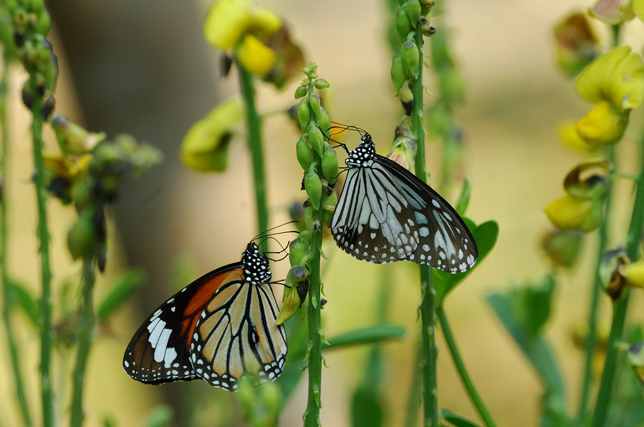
The black and white butterfly near (x=396, y=215) sits 0.219 meters from the camera.
The estimated distance from the black and white butterfly near (x=396, y=215) to the butterfly near (x=213, y=330) is 0.058 meters.
Looking through the camera, the green leaf near (x=529, y=345) is about 0.320 meters away.
As far as I can tell, the butterfly near (x=213, y=330) is 0.239 meters from the camera.
